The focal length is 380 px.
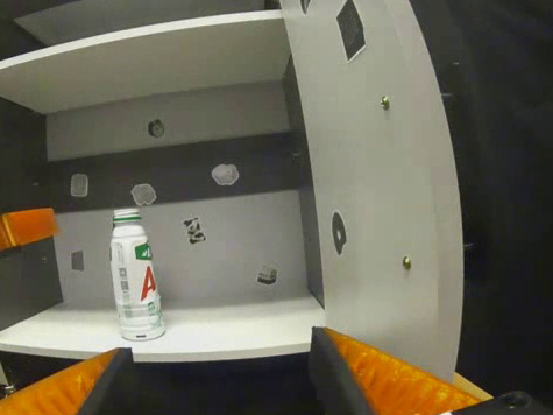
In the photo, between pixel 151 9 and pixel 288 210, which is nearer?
pixel 151 9

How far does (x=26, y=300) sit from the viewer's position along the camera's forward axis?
0.559 m

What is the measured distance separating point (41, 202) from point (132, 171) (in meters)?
0.214

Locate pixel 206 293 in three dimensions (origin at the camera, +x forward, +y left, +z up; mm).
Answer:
(775, 146, -212)

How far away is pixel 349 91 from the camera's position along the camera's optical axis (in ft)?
0.881

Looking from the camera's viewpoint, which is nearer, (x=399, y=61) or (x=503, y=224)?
(x=399, y=61)

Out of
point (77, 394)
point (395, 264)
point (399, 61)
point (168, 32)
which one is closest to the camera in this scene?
point (77, 394)

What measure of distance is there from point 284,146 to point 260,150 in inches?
2.08

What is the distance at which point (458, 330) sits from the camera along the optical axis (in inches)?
6.73

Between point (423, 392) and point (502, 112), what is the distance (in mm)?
1075

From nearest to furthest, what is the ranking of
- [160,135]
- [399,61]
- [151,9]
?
[399,61] < [151,9] < [160,135]

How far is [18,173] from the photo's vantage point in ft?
1.857

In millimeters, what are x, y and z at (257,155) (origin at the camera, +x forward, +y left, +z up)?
(767, 37, 122)

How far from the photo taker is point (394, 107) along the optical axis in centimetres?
20.0

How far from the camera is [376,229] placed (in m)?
0.259

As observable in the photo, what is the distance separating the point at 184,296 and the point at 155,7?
2.233ft

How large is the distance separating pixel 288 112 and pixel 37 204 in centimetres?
56.8

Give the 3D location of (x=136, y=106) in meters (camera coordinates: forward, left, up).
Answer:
(0.740, 0.300, 0.250)

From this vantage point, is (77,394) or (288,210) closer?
(77,394)

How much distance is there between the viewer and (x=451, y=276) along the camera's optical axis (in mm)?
172

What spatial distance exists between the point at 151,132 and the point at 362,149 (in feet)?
1.965

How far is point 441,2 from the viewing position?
95.3cm

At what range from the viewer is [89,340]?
0.489 m
